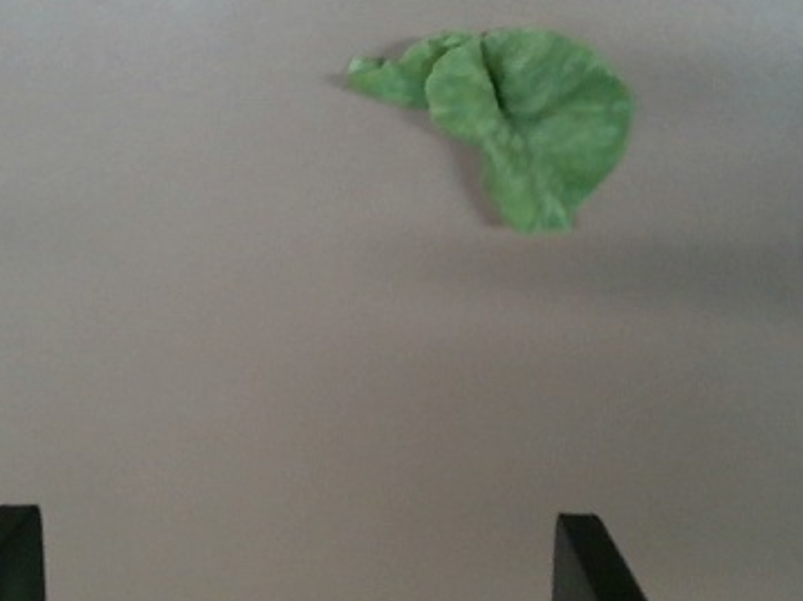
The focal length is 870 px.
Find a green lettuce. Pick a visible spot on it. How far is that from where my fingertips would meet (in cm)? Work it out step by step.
Where the fingertips would meet: at (300, 555), depth ≈ 16.4 cm
Green lettuce: at (534, 99), depth ≈ 43.9 cm
Forward = object depth - fingertip depth = 43.9 - 16.4 = 27.5 cm
Right of the fingertips ≈ 10.1 cm
Down from the fingertips ≈ -12.7 cm
Distance = sqrt(forward^2 + right^2 + down^2) = sqrt(27.5^2 + 10.1^2 + (-12.7)^2) = 31.9 cm
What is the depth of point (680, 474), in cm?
49.6
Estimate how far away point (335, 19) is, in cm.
44.2
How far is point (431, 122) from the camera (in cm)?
45.4
